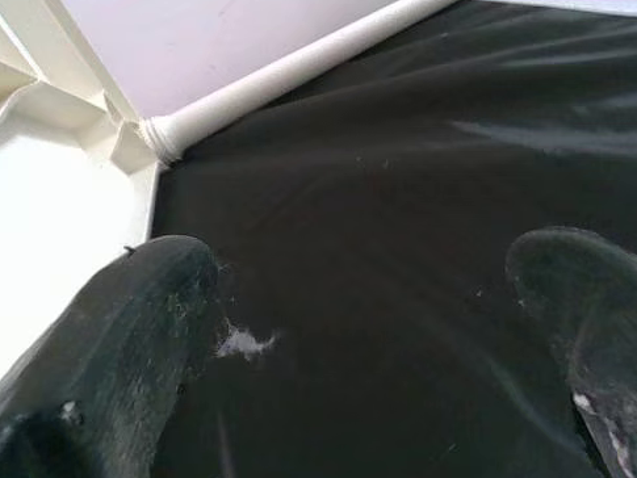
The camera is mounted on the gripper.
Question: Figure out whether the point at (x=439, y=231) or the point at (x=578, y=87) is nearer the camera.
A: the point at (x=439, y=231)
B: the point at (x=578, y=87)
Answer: A

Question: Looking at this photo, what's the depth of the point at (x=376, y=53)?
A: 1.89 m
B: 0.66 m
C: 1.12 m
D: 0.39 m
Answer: B

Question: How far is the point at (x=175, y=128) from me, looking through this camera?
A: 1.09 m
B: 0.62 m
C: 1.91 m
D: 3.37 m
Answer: B

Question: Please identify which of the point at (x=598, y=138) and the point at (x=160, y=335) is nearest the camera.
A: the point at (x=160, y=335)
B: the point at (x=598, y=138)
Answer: A

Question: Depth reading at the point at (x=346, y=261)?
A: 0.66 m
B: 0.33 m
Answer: B

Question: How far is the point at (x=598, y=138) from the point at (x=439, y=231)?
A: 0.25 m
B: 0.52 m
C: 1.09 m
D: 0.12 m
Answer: D

